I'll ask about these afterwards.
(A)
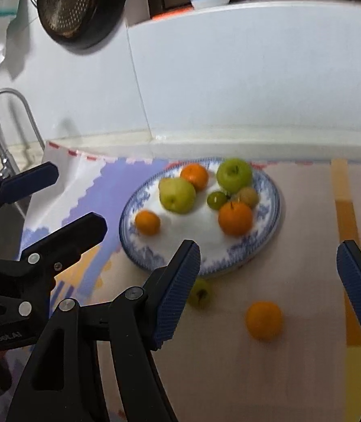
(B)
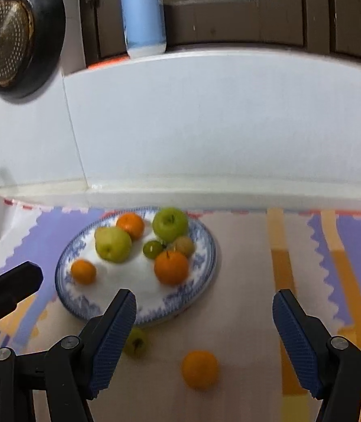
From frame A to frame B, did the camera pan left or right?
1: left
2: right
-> 2
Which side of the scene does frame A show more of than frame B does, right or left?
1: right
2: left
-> 2
